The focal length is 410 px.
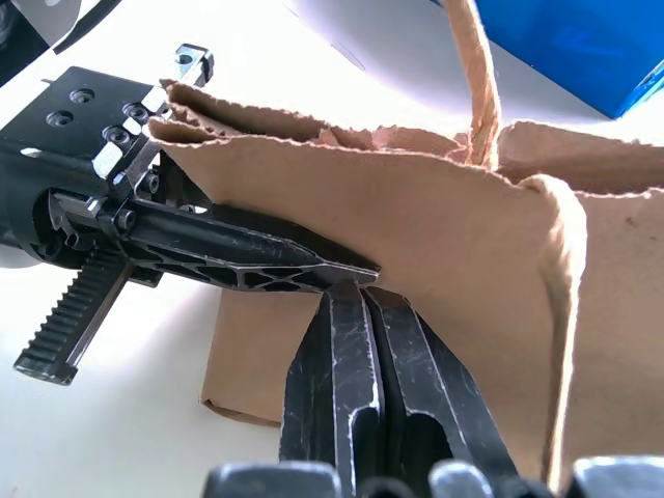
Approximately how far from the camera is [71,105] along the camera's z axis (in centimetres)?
11.2

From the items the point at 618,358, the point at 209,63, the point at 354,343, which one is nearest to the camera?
the point at 354,343

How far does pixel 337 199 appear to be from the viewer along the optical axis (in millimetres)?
95

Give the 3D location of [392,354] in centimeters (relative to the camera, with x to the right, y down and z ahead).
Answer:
(1.1, 1.7, 6.6)

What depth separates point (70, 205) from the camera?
4.23 inches

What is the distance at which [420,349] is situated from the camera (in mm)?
68

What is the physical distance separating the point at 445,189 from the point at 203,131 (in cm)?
6.0

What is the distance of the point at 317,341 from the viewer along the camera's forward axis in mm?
69

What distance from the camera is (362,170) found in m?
0.085

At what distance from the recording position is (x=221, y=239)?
0.109m

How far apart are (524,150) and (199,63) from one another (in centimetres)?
10.4

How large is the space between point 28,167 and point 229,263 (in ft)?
0.182

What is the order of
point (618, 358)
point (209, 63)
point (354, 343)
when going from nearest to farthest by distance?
point (354, 343) < point (618, 358) < point (209, 63)

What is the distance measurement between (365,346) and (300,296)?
5.3 cm

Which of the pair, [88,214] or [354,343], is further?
[88,214]

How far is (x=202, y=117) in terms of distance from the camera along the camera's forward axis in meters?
0.105

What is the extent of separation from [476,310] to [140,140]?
100mm

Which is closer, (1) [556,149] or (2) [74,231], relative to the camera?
(1) [556,149]

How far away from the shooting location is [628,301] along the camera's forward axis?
0.087 metres

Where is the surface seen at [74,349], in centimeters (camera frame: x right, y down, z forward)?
(-6.8, 2.7, 10.9)

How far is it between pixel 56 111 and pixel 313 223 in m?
0.078

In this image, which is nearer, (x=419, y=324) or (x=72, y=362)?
(x=419, y=324)

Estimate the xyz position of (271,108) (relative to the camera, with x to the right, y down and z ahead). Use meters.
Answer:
(-0.014, -0.035, 0.101)
